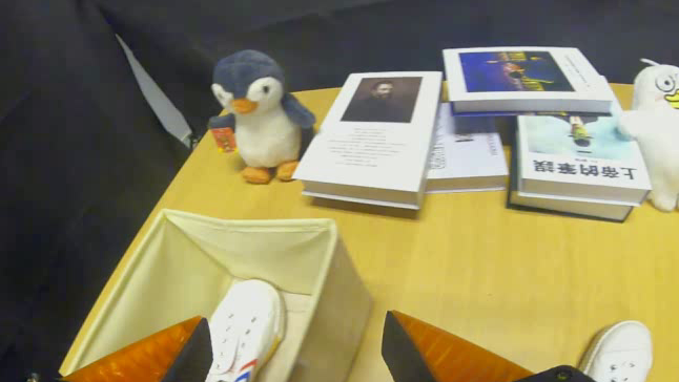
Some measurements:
How far away from the viewer does point [474, 99] sit? Report lengths in cm.
42.1 centimetres
How far is it from point [73, 68] over to point [331, 90]? Report lengths in cm.
72.6 centimetres
what is distance of point [320, 13] to the camera
Report lengths in cm.
65.9 centimetres
What depth would a depth sensor at the camera report for point [73, 68]? Report lengths in cm.
68.7 centimetres
For the log: distance between point [54, 209] and point [320, 13]? Report lengths in cm.
89.9 centimetres
